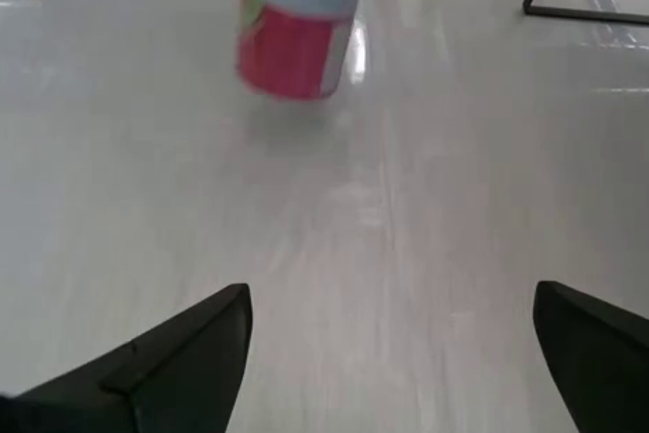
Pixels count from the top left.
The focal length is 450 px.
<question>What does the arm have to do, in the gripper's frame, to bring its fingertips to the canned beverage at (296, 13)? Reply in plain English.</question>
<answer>The end effector reaches the canned beverage at (296, 13) with its fingertips after moving 0.041 metres left, 0.081 metres up and 0.167 metres forward.</answer>
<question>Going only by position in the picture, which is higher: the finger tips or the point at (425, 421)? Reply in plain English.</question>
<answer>In the picture, the finger tips appear higher than the point at (425, 421).</answer>
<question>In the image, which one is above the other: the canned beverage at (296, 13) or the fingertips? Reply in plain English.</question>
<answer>In the image, the canned beverage at (296, 13) is above the fingertips.</answer>
